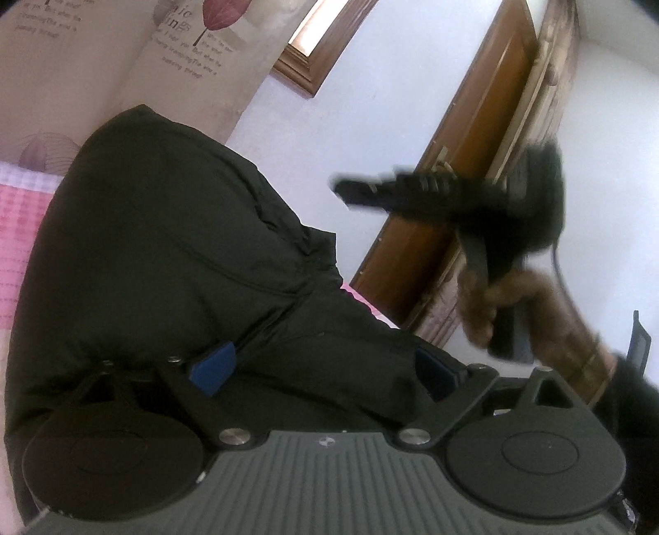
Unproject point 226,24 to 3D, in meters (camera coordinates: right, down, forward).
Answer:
(-0.172, -0.416, 0.352)

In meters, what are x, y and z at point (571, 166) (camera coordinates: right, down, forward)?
(1.404, -0.646, 1.280)

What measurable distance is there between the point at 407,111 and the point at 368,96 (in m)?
0.17

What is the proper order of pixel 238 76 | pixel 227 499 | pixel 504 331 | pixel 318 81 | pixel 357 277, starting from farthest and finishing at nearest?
pixel 357 277 > pixel 318 81 > pixel 238 76 > pixel 504 331 > pixel 227 499

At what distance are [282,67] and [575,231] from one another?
1.62 metres

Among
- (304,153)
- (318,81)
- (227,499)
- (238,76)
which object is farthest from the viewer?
(304,153)

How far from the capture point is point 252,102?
1.705 feet

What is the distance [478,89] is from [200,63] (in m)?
1.07

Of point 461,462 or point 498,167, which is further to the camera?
point 498,167

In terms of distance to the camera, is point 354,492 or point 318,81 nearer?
point 354,492

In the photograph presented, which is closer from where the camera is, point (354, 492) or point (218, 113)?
point (354, 492)

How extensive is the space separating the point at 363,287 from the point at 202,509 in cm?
107.9

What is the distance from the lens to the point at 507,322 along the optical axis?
215 mm

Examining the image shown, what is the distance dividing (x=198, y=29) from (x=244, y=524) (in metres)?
0.55

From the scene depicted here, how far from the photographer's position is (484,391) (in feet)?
0.25

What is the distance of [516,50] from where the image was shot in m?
0.98

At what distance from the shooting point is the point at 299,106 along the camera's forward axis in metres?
0.59

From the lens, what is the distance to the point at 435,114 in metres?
0.88

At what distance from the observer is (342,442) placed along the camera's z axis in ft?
0.20

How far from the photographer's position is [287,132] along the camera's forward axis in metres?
0.61

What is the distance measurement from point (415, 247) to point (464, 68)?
75.6cm

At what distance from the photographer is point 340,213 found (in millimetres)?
852

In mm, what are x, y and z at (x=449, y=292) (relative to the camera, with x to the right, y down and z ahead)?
(548, 70, 1332)
